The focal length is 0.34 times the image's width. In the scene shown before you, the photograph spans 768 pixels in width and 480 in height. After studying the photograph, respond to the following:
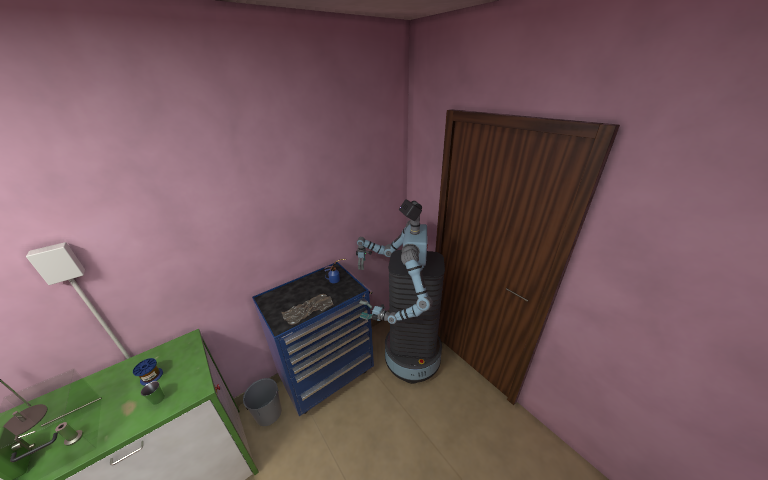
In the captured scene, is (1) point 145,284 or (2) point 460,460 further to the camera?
(2) point 460,460

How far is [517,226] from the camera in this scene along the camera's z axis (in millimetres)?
1730

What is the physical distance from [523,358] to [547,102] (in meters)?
1.645

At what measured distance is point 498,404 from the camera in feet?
7.398

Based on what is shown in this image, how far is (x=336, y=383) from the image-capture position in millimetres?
2208

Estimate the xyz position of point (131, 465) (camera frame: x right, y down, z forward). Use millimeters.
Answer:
(-1179, 1053, 1322)

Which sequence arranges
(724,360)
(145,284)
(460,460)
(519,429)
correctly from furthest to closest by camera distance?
(519,429)
(460,460)
(145,284)
(724,360)

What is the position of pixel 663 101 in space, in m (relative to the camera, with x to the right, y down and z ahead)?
(1.080, -0.535, 1.094)

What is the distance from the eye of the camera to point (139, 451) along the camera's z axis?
1319mm

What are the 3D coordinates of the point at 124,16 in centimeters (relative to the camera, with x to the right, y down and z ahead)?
(-105.4, -90.8, 115.0)

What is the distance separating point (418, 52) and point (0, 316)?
8.618 ft

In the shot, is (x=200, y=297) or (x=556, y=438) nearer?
(x=200, y=297)

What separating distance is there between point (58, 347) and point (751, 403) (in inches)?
125.74

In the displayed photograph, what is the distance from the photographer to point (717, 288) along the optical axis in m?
1.143

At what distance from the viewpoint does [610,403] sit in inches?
65.18

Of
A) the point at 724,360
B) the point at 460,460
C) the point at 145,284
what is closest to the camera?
the point at 724,360

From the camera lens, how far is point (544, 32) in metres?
1.327

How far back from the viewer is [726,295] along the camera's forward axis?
3.704 ft

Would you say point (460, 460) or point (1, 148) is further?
point (460, 460)

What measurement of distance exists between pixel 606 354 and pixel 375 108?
2.086 meters

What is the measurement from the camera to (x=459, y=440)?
6.698ft

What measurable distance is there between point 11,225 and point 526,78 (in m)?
2.429

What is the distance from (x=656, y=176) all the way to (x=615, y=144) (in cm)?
20.6
